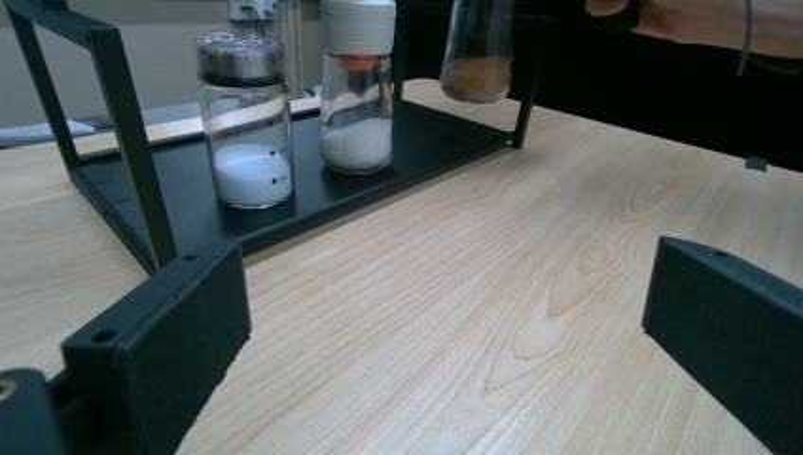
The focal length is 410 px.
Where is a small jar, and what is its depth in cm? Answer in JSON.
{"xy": [241, 61], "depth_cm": 26.2}
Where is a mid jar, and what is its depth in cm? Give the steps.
Pixel: (358, 97)
Edge pixels: (356, 55), (356, 173)
Size in pixels = 173 - 55 = 118 px
Real size ≈ 10.3 cm
Distance = focal length * real size / size in pixels = 410 * 10.3 / 118 = 35.8 cm
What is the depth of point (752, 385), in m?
0.072
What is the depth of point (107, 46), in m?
0.166
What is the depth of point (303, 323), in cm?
23.4
